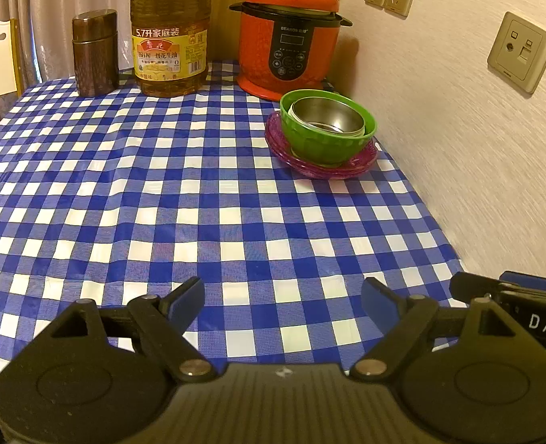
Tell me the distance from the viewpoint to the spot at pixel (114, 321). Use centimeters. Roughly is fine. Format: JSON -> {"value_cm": 8}
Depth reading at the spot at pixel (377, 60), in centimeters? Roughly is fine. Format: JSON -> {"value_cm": 53}
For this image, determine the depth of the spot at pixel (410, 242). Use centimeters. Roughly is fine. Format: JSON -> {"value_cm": 39}
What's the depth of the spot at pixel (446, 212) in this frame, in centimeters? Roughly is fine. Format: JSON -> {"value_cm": 41}
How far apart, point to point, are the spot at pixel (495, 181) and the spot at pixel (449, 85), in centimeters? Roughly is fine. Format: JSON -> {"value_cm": 17}
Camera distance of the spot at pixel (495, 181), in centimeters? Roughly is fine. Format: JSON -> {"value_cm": 31}
